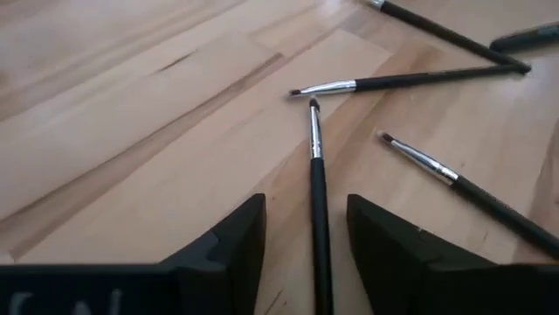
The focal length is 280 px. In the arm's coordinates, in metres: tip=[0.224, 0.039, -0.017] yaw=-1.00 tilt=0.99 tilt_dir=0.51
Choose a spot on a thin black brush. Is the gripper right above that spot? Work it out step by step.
Thin black brush: at (319, 218)
Going straight down, the gripper lands at: (308, 209)
Offset right in the picture ≈ 0.004 m
Offset up in the picture ≈ -0.005 m
Picture right, in the arm's axes = (cos(yaw), sin(yaw)) = (cos(-1.00), sin(-1.00)) = (0.540, -0.841)
Picture up, in the arm's axes = (-sin(yaw), cos(yaw)) = (0.841, 0.540)
Move = offset right × picture right + offset up × picture up = 0.004 × (0.540, -0.841) + (-0.005) × (0.841, 0.540) = (-0.002, -0.006) m
Goal = tip + move = (0.224, 0.039) + (-0.002, -0.006) = (0.222, 0.033) m
Distance to move = √((-0.002)² + (-0.006)²) = 0.006 m
Lined up (within 0.02 m)? 0.006 < 0.02, so yes
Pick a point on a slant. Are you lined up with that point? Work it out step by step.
Slant: at (462, 183)
Going straight down, the gripper lands at: (308, 209)
Offset right in the picture ≈ 0.066 m
Offset up in the picture ≈ 0.012 m
Picture right, in the arm's axes = (cos(yaw), sin(yaw)) = (cos(-1.00), sin(-1.00)) = (0.540, -0.841)
Picture up, in the arm's axes = (-sin(yaw), cos(yaw)) = (0.841, 0.540)
Move = offset right × picture right + offset up × picture up = 0.066 × (0.540, -0.841) + 0.012 × (0.841, 0.540) = (0.046, -0.049) m
Goal = tip + move = (0.224, 0.039) + (0.046, -0.049) = (0.270, -0.010) m
Distance to move = √(0.046² + (-0.049)²) = 0.067 m
Lined up (within 0.02 m)? 0.067 ≥ 0.02, so no
